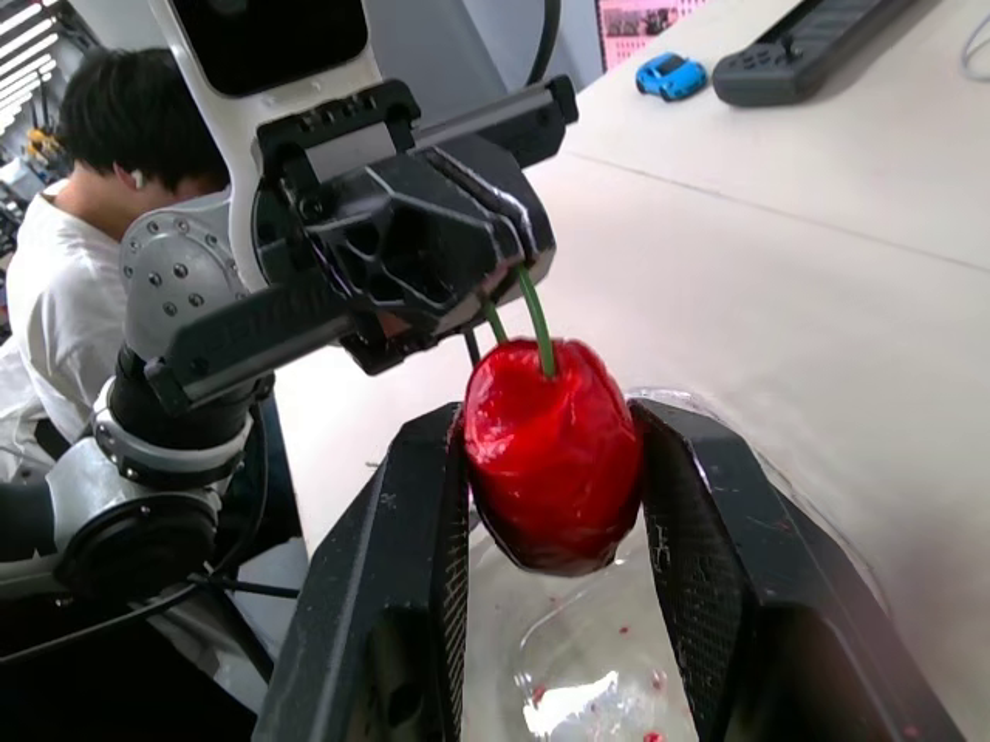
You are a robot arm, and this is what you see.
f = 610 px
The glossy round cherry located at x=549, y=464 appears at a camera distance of 8 centimeters.
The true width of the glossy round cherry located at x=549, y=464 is 2 centimeters.
